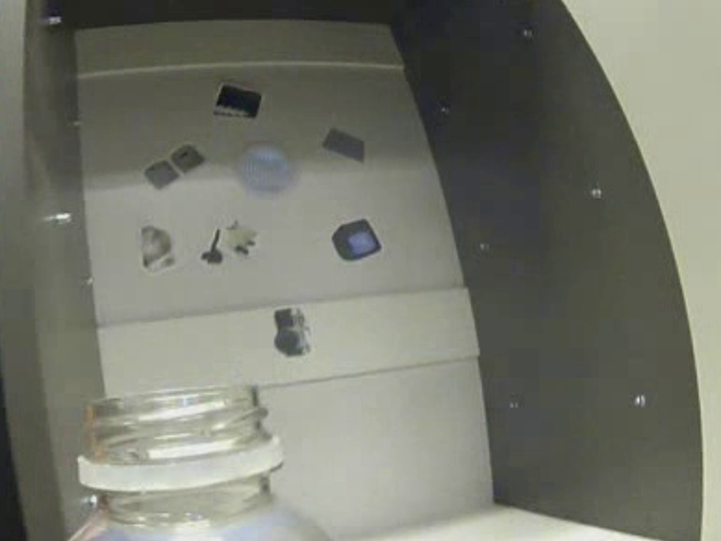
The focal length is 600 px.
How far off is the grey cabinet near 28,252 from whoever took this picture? Estimated at 203 millimetres.
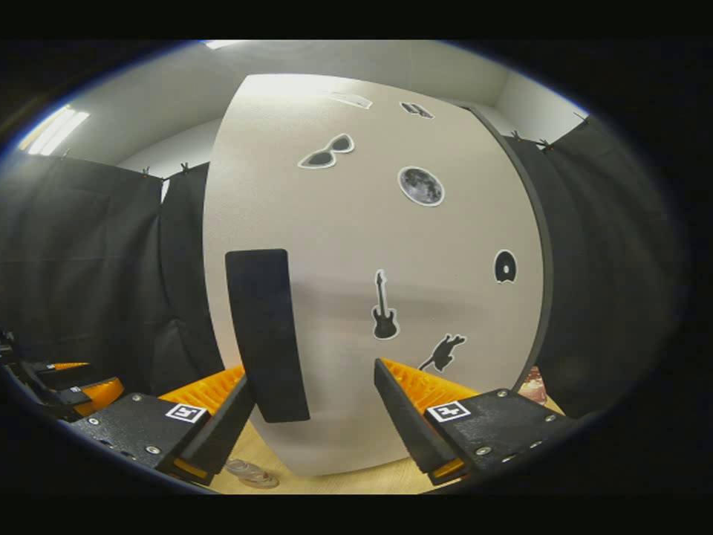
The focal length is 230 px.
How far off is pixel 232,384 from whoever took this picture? Estimated at 97 millimetres.
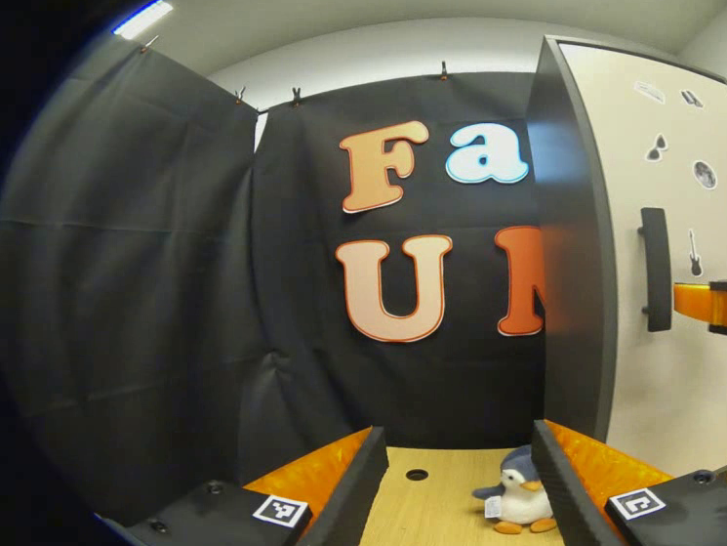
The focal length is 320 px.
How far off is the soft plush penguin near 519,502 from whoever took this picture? Estimated at 365 millimetres.
